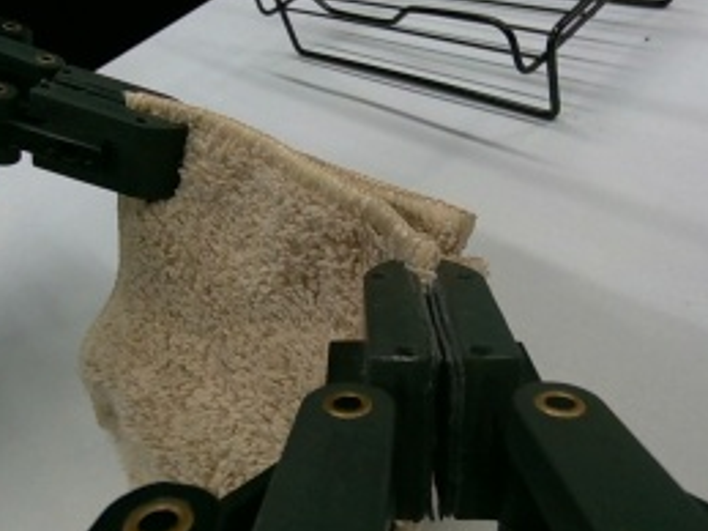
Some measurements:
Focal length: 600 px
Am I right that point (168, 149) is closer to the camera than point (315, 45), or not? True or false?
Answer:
True.
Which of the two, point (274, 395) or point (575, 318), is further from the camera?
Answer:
Point (575, 318).
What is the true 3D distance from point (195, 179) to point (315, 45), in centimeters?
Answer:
Approx. 27.1 centimetres.
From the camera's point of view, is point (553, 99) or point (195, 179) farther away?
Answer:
Point (553, 99).
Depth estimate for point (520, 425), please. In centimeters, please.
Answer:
Approx. 6.6 centimetres.
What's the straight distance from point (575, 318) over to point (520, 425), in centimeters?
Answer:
Approx. 14.5 centimetres.
